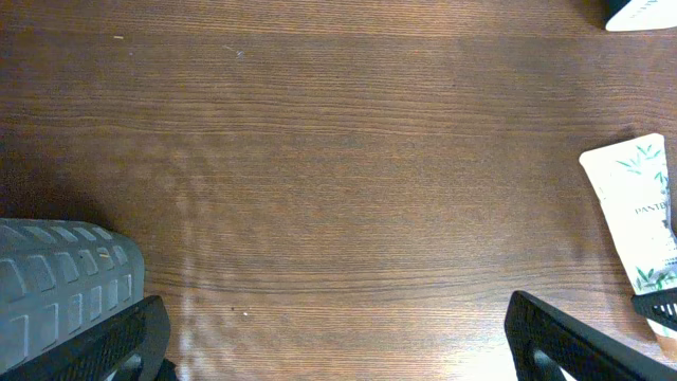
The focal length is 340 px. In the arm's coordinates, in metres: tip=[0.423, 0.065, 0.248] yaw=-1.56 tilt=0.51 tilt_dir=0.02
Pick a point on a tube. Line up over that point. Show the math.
Tube: at (626, 165)
Where the gripper would land: (339, 237)
Gap right in the image ≈ 0.300 m
Gap up in the image ≈ 0.077 m
Image right, in the arm's axes = (cos(yaw), sin(yaw)) = (cos(-1.56), sin(-1.56)) = (0.011, -1.000)
Image up, in the arm's axes = (-sin(yaw), cos(yaw)) = (1.000, 0.011)
Move = gap right · image right + gap up · image up = 0.300 · (0.011, -1.000) + 0.077 · (1.000, 0.011) = (0.080, -0.299) m
Goal = tip + move = (0.423, 0.065) + (0.080, -0.299) = (0.503, -0.234) m
Distance to move = √(0.080² + (-0.299)²) = 0.310 m
Lined up before moving (within 0.02 m)? 0.310 ≥ 0.02, so no
